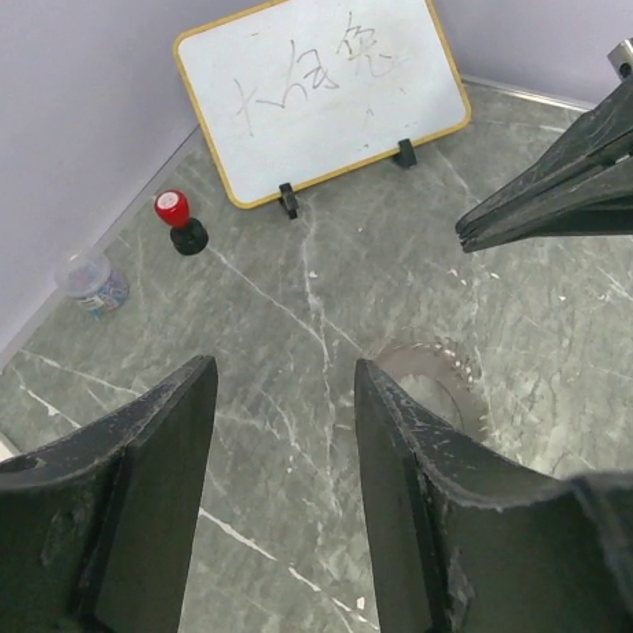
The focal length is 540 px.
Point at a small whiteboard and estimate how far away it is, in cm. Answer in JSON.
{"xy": [309, 84], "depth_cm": 61.3}
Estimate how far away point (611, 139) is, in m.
0.16
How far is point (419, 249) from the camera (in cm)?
57.8
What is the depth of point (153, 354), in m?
0.57
